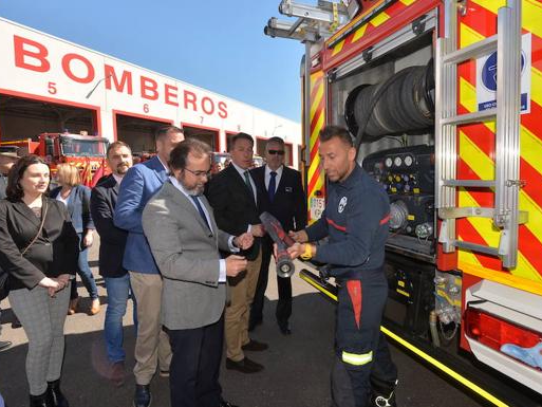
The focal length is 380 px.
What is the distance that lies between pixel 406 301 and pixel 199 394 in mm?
1436

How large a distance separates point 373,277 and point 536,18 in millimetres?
1391

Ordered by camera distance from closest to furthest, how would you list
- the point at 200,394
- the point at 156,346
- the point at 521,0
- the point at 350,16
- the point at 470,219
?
the point at 521,0
the point at 470,219
the point at 200,394
the point at 156,346
the point at 350,16

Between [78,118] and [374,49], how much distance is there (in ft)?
99.5

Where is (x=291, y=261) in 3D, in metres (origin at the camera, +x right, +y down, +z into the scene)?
(0.10, 0.30, 1.92)

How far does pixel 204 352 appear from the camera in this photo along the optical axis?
7.16 ft

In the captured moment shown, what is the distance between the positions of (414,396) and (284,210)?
1950 millimetres

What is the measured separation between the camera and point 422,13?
2148 mm

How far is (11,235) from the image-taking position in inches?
94.5

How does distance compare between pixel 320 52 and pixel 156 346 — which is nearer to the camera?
pixel 156 346

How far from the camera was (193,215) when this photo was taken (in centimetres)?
201

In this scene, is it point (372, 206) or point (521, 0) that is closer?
point (521, 0)

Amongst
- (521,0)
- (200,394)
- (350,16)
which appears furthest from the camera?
(350,16)

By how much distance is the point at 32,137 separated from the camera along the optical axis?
27272 mm

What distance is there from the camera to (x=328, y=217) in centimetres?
241

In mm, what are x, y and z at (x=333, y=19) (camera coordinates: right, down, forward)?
(537, -1583, 3254)

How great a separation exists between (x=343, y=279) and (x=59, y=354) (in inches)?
78.8

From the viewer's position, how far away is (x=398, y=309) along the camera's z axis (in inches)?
104

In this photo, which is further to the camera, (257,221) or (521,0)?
(257,221)

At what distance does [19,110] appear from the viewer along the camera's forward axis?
83.4ft

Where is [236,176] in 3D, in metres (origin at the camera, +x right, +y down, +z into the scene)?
(-0.32, -0.25, 3.45)

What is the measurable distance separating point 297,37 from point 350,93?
72 centimetres

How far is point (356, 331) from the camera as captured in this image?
205cm
